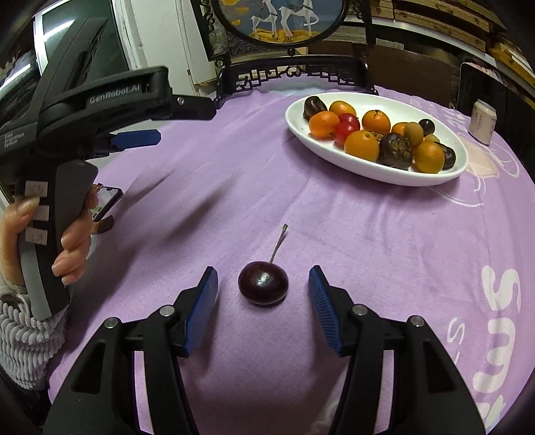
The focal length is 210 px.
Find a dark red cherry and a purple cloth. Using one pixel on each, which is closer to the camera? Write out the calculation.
Dark red cherry: at (262, 281), depth ≈ 11.4 cm
Purple cloth: at (251, 189), depth ≈ 20.1 cm
Depths: 11.4 < 20.1
Closer: dark red cherry
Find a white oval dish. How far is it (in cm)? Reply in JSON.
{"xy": [400, 112], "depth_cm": 26.0}
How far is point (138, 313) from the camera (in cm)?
12.6
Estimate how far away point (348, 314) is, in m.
0.074
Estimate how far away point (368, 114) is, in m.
0.214
